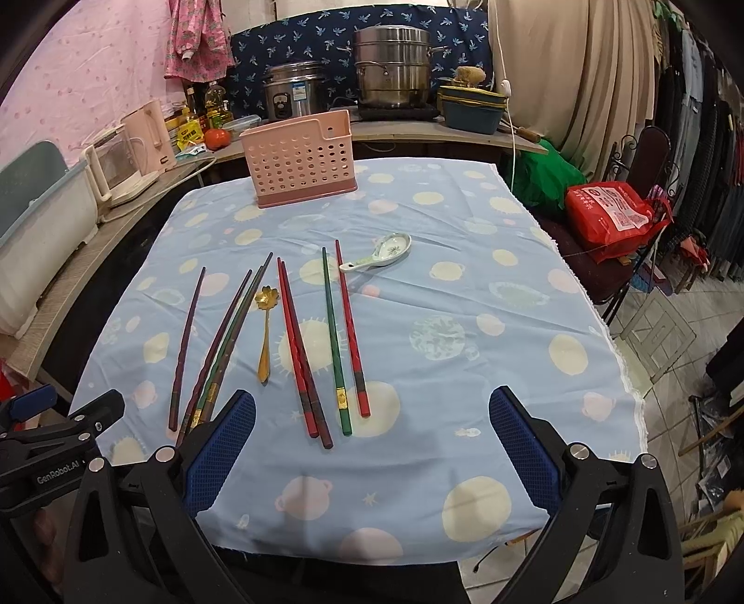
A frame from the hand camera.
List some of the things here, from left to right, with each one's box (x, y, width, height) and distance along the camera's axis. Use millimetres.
red chopstick: [168, 267, 38, 165]; 216 mm
dark brown chopstick: [177, 269, 75, 177]; 209 mm
red tomato: [204, 129, 28, 22]; 745 mm
pink plastic basket: [240, 110, 118, 97]; 421 mm
gold spoon: [255, 286, 24, 100]; 306 mm
red chopstick: [277, 257, 42, 181]; 204 mm
red chopstick: [280, 262, 53, 187]; 219 mm
green chopstick: [322, 247, 30, 189]; 206 mm
red chopstick: [335, 239, 36, 178]; 225 mm
white ceramic spoon: [339, 233, 73, 40]; 357 mm
green plastic bag: [513, 139, 74, 78]; 814 mm

